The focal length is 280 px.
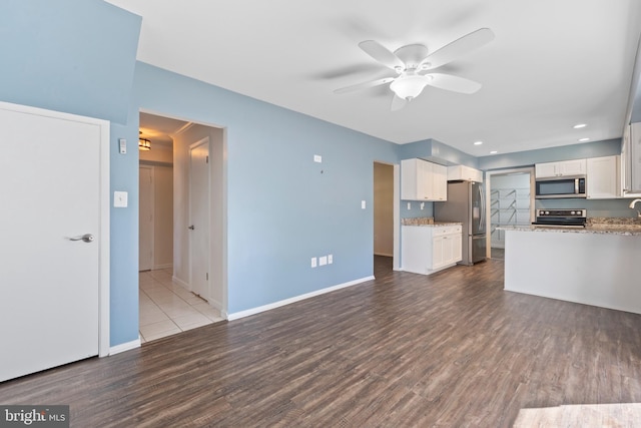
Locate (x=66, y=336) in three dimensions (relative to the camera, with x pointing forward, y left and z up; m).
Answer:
(2.11, 1.94, -0.93)

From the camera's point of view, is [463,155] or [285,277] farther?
[463,155]

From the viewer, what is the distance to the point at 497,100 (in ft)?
10.8

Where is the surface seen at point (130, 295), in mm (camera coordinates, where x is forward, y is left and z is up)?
(2430, 1672, -715)

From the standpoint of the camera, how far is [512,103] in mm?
3406

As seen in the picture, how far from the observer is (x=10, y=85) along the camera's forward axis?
188 centimetres

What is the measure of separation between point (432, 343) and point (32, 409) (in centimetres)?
286

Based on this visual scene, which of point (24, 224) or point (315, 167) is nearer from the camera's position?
point (24, 224)

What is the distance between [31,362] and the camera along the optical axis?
1977mm

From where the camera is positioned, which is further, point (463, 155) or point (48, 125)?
point (463, 155)

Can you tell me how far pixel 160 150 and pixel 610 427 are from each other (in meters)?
6.66

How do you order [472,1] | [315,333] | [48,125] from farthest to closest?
[315,333]
[48,125]
[472,1]

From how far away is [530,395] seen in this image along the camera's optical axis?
178 cm

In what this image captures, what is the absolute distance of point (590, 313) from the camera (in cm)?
326

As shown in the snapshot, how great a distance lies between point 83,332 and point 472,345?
10.6ft

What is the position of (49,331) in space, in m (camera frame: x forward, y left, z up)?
(2.04, 2.01, -0.87)

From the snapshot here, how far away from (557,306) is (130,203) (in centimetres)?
496

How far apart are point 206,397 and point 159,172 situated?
5.10 meters

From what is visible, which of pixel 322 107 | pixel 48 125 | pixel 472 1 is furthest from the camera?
pixel 322 107

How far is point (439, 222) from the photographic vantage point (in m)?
6.31

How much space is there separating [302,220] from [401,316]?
1.70 metres

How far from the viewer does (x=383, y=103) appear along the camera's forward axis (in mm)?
3387

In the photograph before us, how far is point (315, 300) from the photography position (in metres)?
3.71
